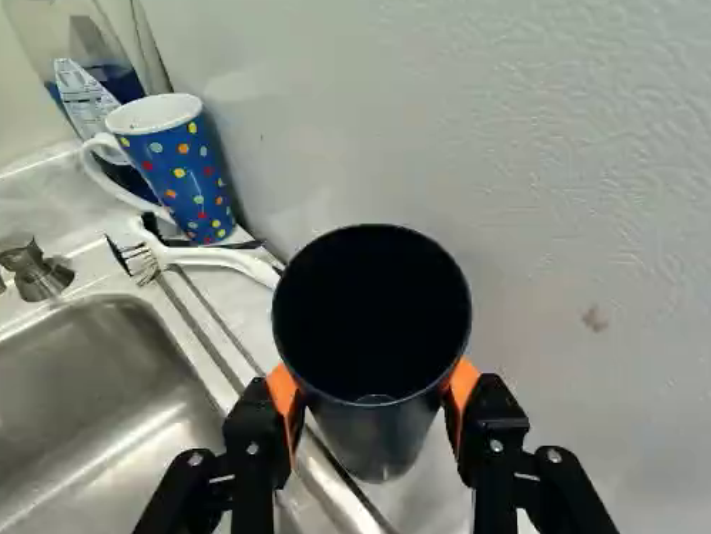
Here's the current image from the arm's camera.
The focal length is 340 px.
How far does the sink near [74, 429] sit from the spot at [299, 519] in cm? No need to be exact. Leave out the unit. 37
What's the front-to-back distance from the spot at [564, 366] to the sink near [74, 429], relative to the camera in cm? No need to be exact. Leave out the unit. 26
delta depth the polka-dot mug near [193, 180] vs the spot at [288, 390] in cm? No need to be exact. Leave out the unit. 23
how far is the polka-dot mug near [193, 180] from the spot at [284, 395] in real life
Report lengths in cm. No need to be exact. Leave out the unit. 30
